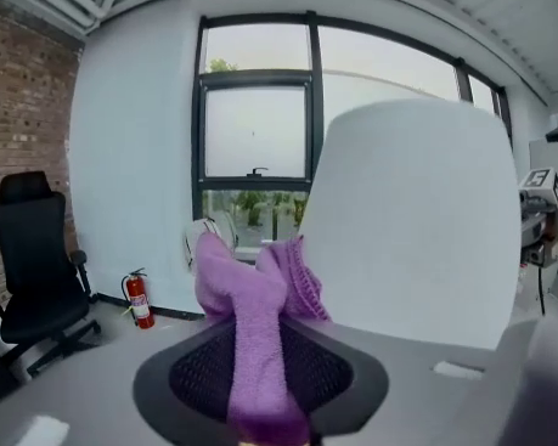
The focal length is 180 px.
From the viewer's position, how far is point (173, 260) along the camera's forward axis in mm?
1125

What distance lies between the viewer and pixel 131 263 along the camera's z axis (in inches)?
43.92

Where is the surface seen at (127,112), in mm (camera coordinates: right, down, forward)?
(-1032, -789, 901)

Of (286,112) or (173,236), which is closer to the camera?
(173,236)

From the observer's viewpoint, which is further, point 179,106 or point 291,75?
point 291,75

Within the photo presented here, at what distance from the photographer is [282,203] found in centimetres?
146.9

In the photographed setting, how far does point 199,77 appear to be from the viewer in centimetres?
110.1

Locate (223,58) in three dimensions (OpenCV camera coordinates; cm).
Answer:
(-41.1, -134.2, 114.4)

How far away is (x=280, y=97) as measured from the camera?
4.038ft

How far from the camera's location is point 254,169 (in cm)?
133.3

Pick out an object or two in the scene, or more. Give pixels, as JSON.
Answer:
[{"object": "shade", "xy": [413, 218]}, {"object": "cloth", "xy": [258, 327]}]

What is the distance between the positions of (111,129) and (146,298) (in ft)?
4.197

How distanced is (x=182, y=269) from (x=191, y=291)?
7.10 inches

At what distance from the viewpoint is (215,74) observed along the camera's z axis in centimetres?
111.4

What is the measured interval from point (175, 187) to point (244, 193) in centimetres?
55.6

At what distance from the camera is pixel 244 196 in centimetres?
144.6

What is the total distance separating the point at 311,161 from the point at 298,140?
18.7cm
